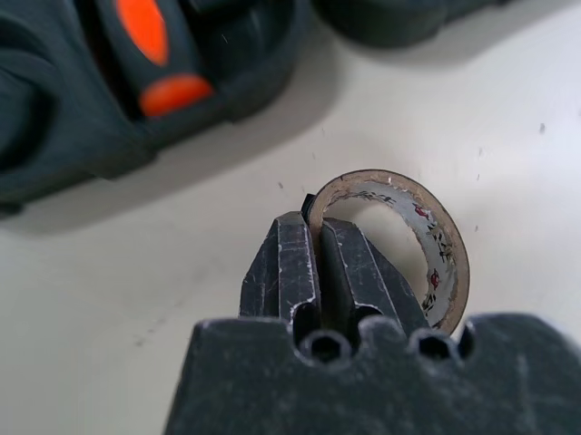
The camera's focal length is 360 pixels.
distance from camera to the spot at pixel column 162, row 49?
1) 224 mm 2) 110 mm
2

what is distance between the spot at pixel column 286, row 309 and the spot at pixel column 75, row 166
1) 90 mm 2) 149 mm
1

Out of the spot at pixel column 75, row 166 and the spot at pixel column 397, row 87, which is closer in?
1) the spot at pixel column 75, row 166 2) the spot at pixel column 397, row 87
1

